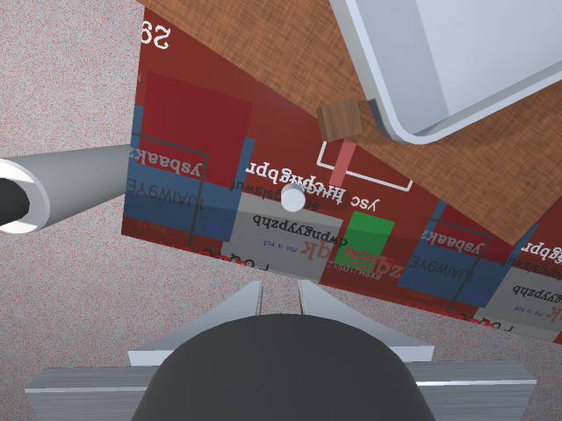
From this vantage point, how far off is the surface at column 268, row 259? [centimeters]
33.7
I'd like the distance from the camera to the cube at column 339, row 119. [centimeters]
24.8
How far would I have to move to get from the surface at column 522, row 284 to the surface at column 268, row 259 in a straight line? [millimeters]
354
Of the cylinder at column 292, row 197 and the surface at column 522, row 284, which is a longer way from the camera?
surface at column 522, row 284
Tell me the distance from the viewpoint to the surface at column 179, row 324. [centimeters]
112.2
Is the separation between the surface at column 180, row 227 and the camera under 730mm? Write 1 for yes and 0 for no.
1
